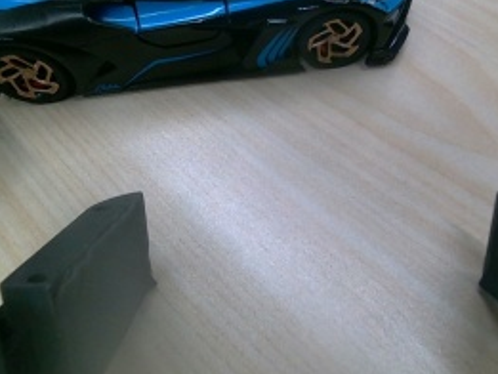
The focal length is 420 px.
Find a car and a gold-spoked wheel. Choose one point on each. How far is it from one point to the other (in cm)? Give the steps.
Car: pixel (60, 29), depth ~ 10.8 cm
Gold-spoked wheel: pixel (334, 37), depth ~ 12.4 cm
Offset across the image ~ 7.4 cm
Depth offset = 12.4 - 10.8 = 1.6 cm
Straight-line distance = sqrt(offset across the image**2 + depth offset**2) = sqrt(7.4**2 + 1.6**2) = 7.6 cm
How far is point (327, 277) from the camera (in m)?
0.10
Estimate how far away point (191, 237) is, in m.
0.11
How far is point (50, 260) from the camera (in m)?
0.06
